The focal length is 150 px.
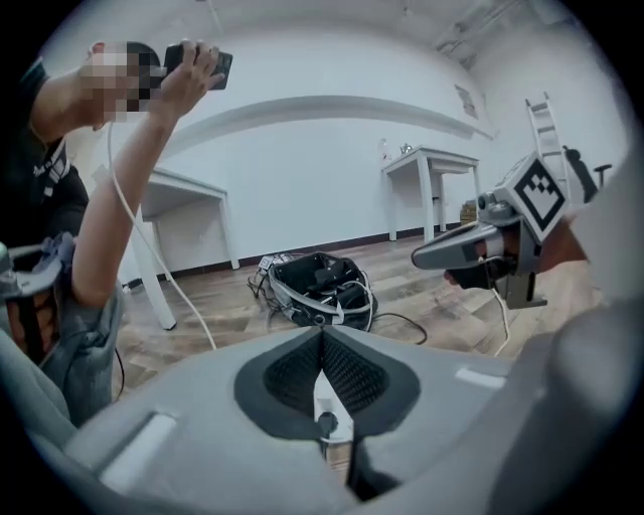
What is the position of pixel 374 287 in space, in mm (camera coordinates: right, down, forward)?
(247, 156, 675)

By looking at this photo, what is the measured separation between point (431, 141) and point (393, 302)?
2075 mm

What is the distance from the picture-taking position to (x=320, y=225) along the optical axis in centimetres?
145.5

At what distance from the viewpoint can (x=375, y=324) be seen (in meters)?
0.440

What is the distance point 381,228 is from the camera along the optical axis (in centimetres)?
153.0

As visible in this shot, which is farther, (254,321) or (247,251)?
(247,251)

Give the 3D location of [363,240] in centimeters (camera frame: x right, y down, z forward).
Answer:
(43.3, -13.1, 152.1)

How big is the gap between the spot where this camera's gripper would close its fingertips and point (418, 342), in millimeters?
380

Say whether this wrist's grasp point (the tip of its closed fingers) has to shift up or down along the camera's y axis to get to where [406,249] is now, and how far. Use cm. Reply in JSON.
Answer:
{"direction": "up", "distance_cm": 8.3}

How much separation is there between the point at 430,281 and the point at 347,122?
5.293 ft

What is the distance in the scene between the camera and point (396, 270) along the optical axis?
0.807 metres

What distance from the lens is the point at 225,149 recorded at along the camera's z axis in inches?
46.48

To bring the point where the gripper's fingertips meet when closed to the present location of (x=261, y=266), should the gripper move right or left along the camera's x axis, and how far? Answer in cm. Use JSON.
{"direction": "left", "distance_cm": 31.7}

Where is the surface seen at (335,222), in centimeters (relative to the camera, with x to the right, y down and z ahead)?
(13.9, -30.2, 146.5)

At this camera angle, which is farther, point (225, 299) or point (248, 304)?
point (225, 299)

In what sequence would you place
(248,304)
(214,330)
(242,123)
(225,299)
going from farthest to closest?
(242,123) → (225,299) → (248,304) → (214,330)

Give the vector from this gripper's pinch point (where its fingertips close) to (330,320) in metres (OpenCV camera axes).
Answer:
(0.019, 0.141, 0.312)

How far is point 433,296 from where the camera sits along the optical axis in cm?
50.3

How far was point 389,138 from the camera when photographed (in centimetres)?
132.5

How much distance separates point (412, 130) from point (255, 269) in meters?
2.278

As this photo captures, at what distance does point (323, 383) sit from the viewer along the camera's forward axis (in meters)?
0.204

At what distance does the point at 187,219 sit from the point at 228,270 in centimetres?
69.7

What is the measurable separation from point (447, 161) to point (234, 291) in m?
1.855

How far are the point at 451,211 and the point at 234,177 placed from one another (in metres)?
2.529

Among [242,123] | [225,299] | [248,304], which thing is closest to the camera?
[248,304]

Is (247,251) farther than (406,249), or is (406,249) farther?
(247,251)

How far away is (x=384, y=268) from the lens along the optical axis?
87.1 cm
